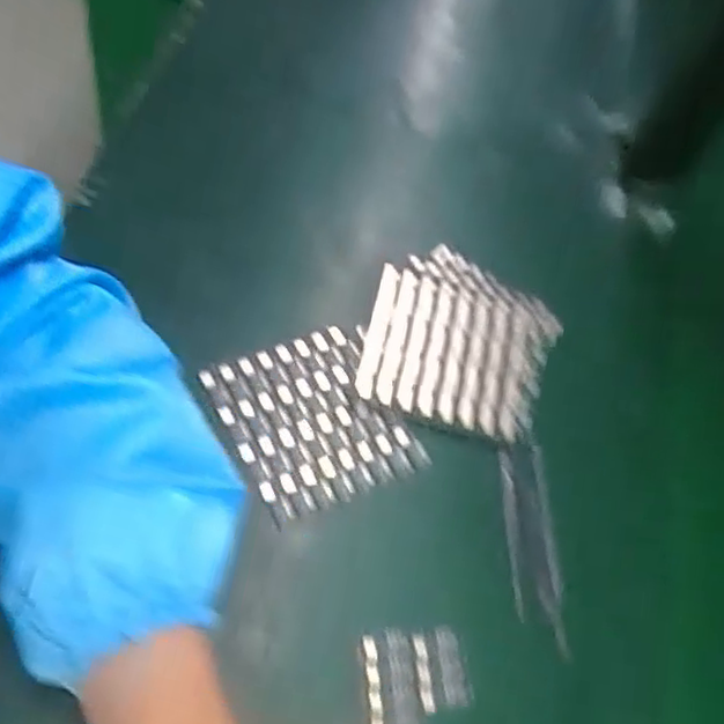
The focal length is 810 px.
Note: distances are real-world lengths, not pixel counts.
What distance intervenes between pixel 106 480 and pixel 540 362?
30.0 cm

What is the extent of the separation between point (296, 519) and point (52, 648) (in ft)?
0.532

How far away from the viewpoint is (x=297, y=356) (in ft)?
1.553

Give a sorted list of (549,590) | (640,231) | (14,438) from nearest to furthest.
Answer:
(14,438) → (549,590) → (640,231)

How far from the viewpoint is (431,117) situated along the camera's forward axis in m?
0.662

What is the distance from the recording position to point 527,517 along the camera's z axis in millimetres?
441

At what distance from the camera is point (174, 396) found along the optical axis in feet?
1.056

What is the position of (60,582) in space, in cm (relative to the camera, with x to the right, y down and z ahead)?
(-10.2, 7.5, 26.6)

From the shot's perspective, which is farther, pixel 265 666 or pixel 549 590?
pixel 549 590

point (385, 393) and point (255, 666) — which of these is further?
point (385, 393)

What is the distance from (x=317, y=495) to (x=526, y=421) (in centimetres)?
13.4

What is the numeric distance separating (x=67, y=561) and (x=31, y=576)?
0.016 metres

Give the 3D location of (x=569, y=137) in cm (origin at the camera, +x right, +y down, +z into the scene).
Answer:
(15.5, -16.7, 63.1)

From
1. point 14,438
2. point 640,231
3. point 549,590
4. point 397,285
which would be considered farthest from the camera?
point 640,231

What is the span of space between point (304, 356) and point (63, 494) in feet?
0.709

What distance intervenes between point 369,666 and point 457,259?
0.886 feet

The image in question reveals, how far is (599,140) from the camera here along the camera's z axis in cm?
62.5

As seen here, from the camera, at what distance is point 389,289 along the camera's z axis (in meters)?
0.515

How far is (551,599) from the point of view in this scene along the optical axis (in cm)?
42.0

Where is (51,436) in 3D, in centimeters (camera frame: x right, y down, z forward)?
(-12.1, 2.9, 30.8)

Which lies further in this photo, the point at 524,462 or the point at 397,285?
the point at 397,285

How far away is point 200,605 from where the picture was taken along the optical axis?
274 millimetres

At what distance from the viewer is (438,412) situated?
46.2cm
